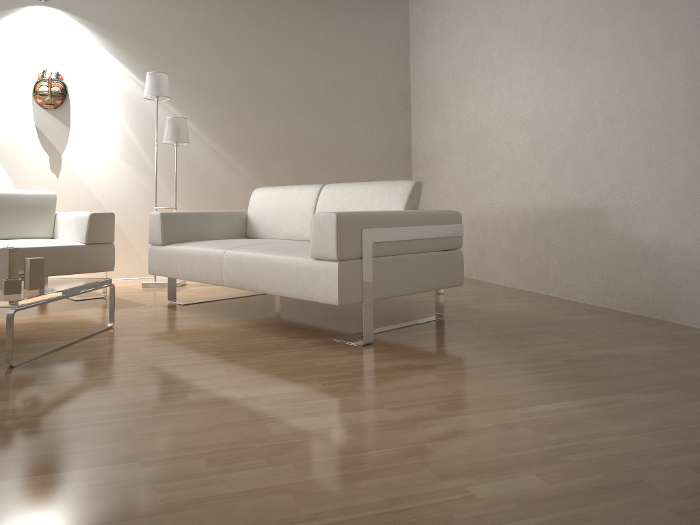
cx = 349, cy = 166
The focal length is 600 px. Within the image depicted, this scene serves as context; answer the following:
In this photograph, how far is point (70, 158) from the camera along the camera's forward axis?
4.99 m

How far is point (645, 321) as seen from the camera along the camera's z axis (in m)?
3.05

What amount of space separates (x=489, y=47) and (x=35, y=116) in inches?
147

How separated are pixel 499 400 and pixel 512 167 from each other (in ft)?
8.90

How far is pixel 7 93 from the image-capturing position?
4.86 meters

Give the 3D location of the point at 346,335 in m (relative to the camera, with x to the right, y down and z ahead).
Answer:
(-0.01, 0.78, 2.77)

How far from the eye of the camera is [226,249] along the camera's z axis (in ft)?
10.4

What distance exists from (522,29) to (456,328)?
2319 millimetres

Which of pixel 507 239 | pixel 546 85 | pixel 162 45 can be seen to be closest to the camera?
pixel 546 85

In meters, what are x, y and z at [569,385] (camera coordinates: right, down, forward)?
(0.73, 0.73, 1.99)

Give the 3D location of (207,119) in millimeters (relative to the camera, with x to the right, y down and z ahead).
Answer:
(-1278, -425, 5369)

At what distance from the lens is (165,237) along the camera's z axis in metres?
3.66

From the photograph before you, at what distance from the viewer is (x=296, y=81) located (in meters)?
5.66

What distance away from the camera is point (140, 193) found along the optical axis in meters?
5.15

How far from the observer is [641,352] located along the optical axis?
2.43m

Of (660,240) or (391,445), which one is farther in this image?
(660,240)

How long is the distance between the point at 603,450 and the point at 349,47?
189 inches

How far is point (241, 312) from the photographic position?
3427 mm

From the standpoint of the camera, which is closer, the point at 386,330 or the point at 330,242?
the point at 330,242

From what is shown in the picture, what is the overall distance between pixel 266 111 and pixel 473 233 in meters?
2.18

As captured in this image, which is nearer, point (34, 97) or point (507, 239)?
point (507, 239)

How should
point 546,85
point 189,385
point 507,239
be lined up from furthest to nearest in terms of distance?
point 507,239, point 546,85, point 189,385

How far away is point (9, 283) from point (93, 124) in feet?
9.20
